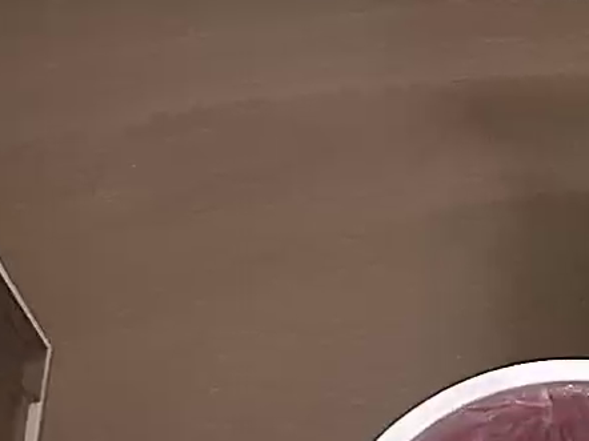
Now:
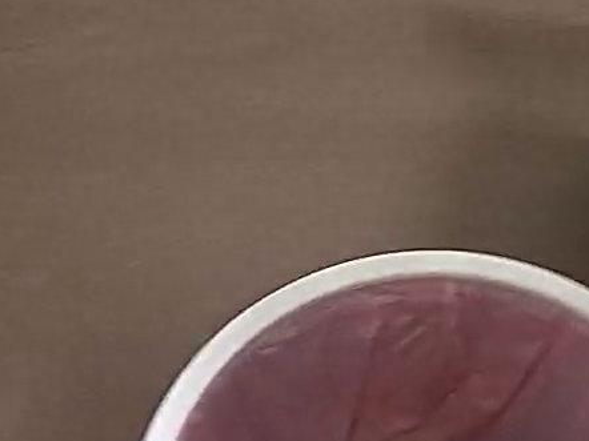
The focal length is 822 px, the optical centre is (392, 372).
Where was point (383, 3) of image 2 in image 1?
[405, 91]
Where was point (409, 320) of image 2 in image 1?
[511, 427]
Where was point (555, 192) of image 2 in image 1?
out of view
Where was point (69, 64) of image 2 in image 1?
[119, 201]
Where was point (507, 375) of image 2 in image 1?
out of view
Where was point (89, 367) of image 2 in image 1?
out of view
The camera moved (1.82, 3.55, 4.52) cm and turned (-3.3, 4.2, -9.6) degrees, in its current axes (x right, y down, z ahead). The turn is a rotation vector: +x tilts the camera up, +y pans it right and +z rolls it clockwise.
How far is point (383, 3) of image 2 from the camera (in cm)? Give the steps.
Same point in image 1: (405, 91)
Lens distortion: too large to triangulate
Estimated depth ≈ 85.7 cm
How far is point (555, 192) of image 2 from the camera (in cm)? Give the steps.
Same point in image 1: out of view, so can't triangulate
Estimated depth ≈ 75.7 cm
